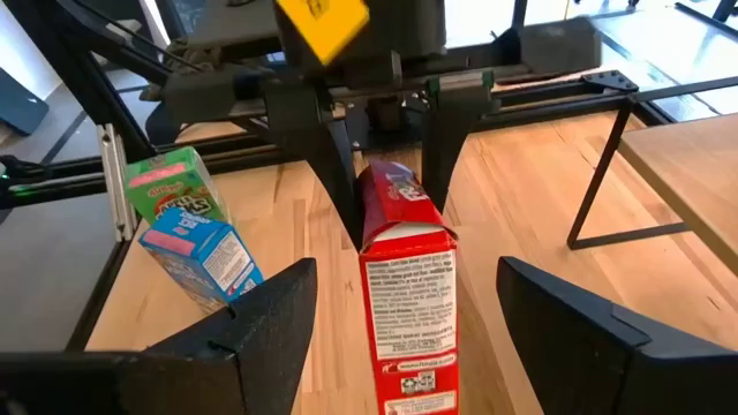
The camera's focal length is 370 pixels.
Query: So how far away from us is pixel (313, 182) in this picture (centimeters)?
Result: 52.8
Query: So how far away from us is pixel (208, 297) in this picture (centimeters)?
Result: 35.1
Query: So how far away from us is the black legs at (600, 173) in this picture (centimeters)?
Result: 33.1
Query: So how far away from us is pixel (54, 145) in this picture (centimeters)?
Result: 241.0
